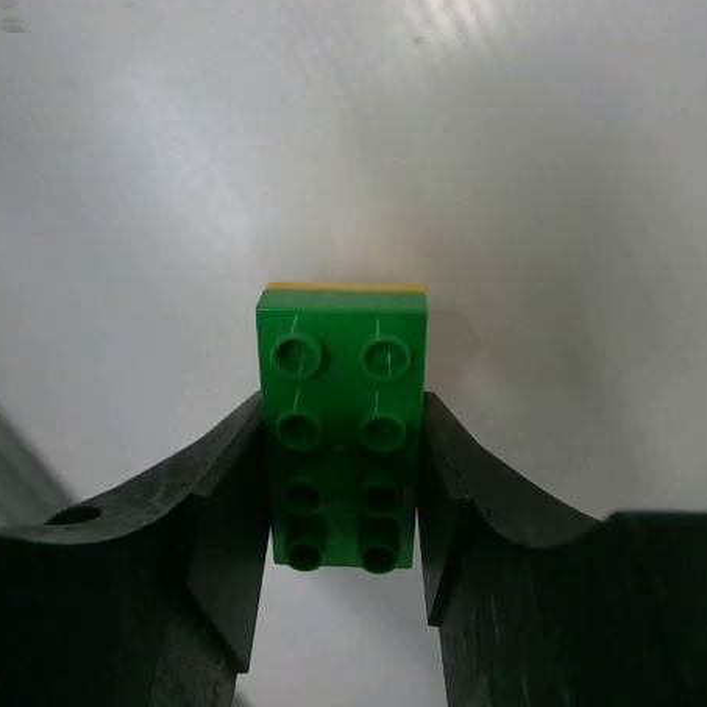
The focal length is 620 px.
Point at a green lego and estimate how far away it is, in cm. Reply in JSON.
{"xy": [341, 347], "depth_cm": 11.2}
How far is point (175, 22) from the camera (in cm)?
13.7
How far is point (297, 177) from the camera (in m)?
0.15
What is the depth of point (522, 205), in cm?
14.2
